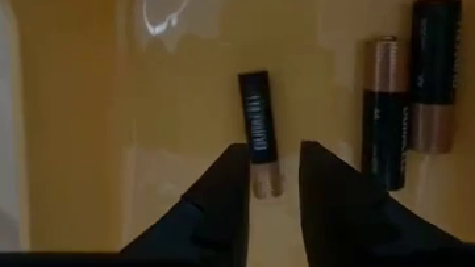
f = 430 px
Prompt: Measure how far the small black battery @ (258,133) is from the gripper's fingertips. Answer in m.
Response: 0.04

